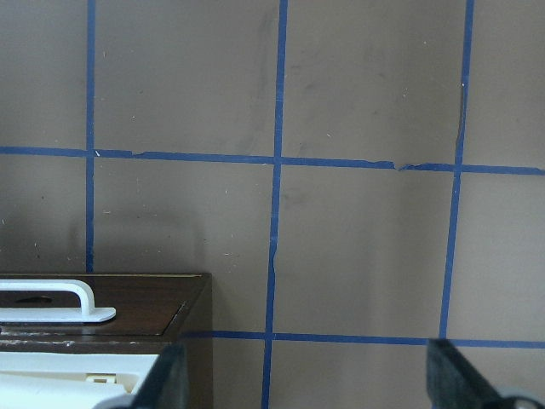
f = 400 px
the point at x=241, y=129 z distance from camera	20 in
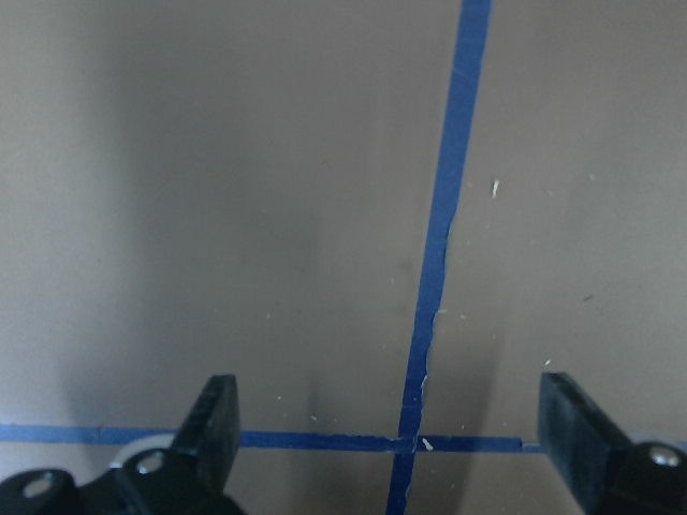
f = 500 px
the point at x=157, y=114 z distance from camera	7 in
